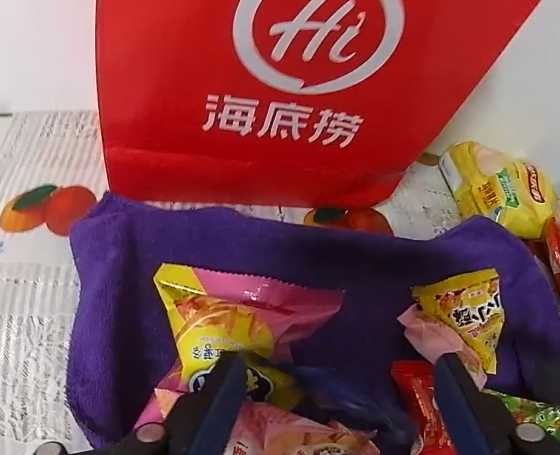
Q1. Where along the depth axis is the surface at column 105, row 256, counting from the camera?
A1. From the lens, the surface at column 105, row 256 is about 19.5 centimetres away.

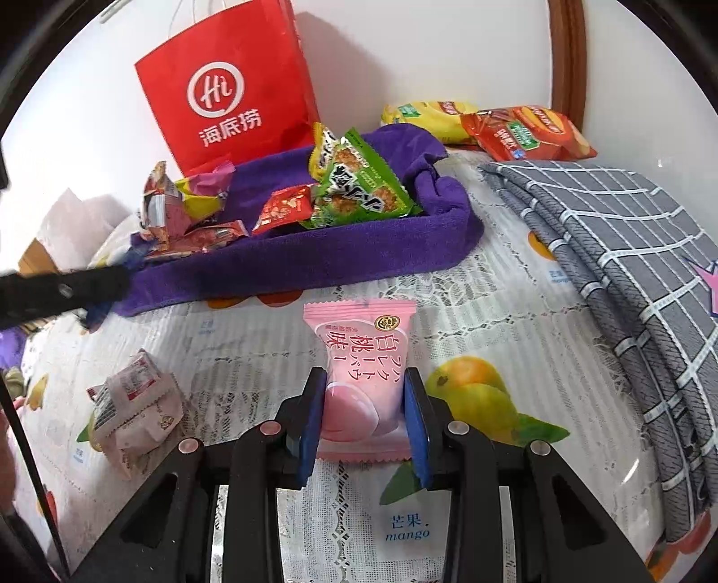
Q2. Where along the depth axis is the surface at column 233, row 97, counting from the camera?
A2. From the lens, the surface at column 233, row 97 is about 25.5 centimetres away.

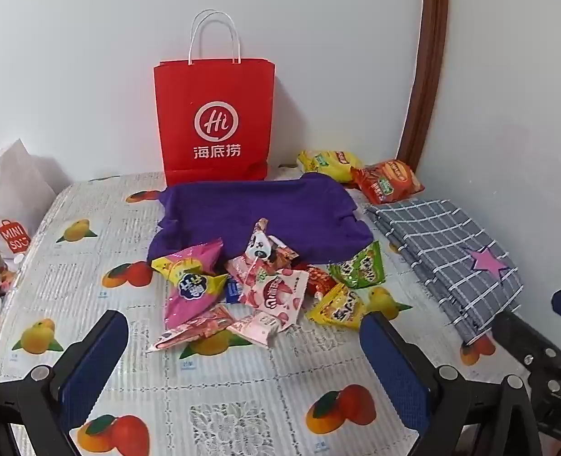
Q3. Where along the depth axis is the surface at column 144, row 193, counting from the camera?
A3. From the lens, the surface at column 144, row 193 is about 55.4 centimetres away.

